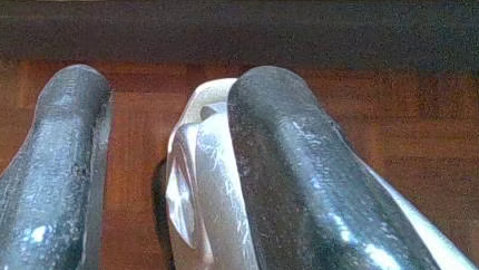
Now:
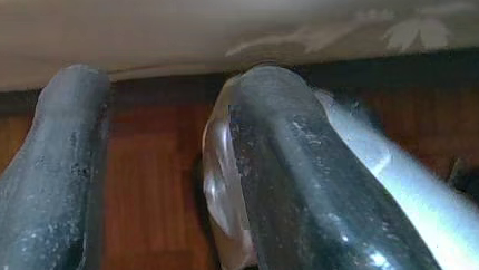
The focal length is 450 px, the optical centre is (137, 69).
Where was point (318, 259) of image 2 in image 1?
on the gripper
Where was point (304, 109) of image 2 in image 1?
on the gripper
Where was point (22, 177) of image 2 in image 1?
on the gripper
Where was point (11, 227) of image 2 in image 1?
on the gripper
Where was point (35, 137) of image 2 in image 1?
on the gripper
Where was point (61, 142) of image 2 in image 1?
on the gripper
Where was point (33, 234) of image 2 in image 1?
on the gripper
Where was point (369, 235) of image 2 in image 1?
on the gripper
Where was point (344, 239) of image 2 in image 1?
on the gripper
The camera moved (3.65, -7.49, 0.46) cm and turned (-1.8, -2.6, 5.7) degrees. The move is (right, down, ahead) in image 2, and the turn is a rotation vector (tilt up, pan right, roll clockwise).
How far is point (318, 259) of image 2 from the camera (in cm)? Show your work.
In image 1: it moves with the camera, so can't triangulate
Estimated depth ≈ 5.8 cm
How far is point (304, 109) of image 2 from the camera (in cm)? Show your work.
In image 1: it moves with the camera, so can't triangulate
Estimated depth ≈ 7.8 cm
